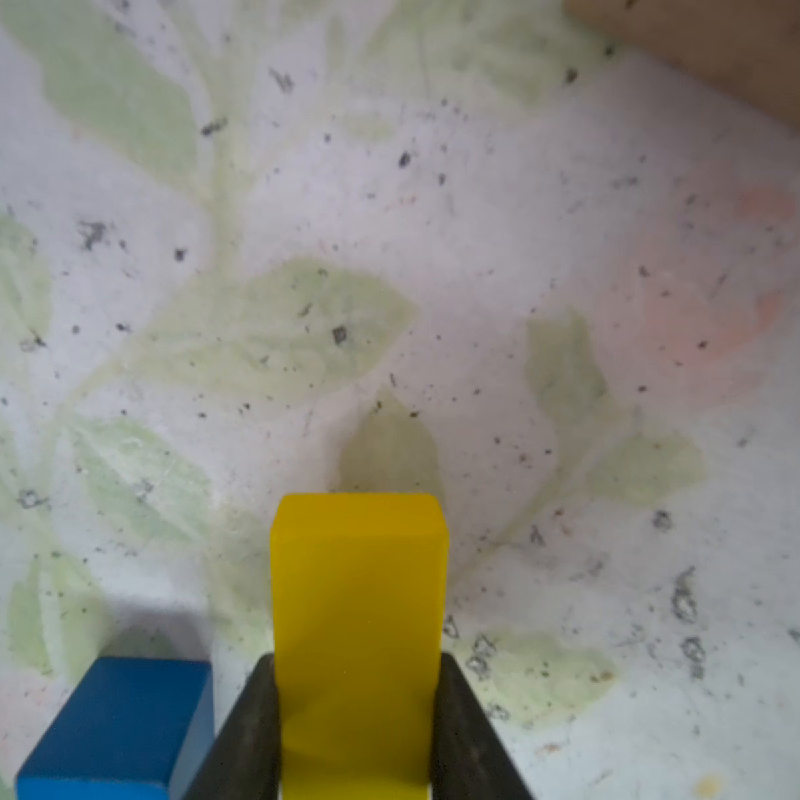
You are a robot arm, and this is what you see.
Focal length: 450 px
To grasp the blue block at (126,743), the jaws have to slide left.
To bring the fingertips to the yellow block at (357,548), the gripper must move 0.0 inches to the right, 1.4 inches up and 0.1 inches back.
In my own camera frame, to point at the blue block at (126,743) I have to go down.
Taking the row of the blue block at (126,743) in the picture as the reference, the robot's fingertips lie above it.
